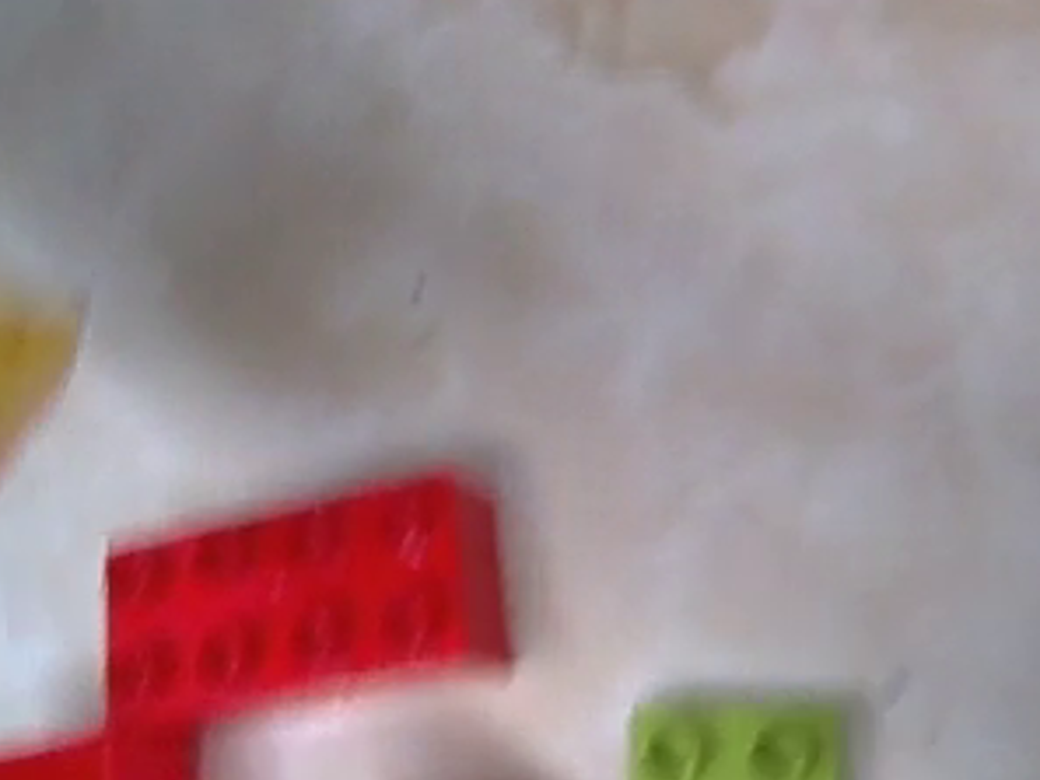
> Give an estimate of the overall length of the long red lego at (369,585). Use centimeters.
Around 6.6 centimeters
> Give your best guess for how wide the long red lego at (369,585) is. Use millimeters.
Around 29 millimeters
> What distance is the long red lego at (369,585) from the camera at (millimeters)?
Around 218 millimeters
